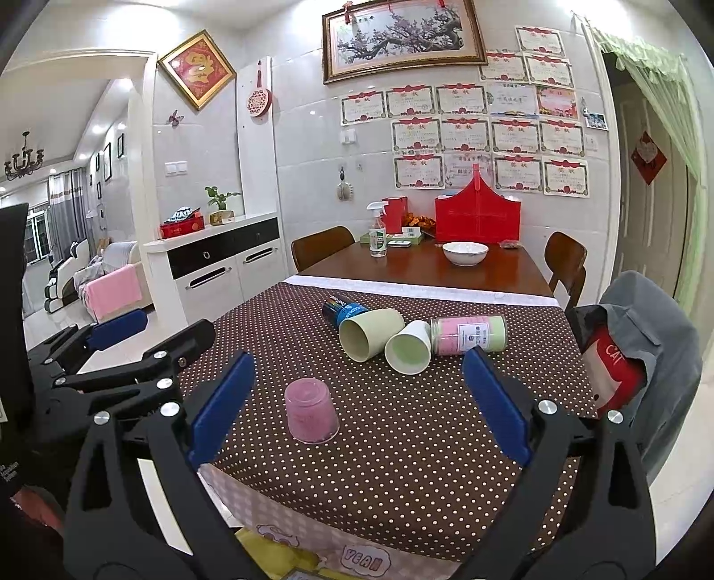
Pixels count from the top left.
Question: Which of these is closer to the viewer: the point at column 527, row 279 or the dotted worktop at column 402, row 424? Use a full sentence.
Answer: Out of the point at column 527, row 279 and the dotted worktop at column 402, row 424, closest to the camera is the dotted worktop at column 402, row 424.

Question: What's the z-distance of the point at column 284, row 77 from the camera, in cm? Use a full sentence.
Answer: The estimated depth of the point at column 284, row 77 from the camera is 151.9 cm.

Question: Is the point at column 456, row 263 less than 55 cm from the camera?
Answer: no

Question: How far from the camera would you say the point at column 204, row 92 is, in cm? Use a full sentence.
Answer: The distance between the camera and the point at column 204, row 92 comes out to 142.9 cm.

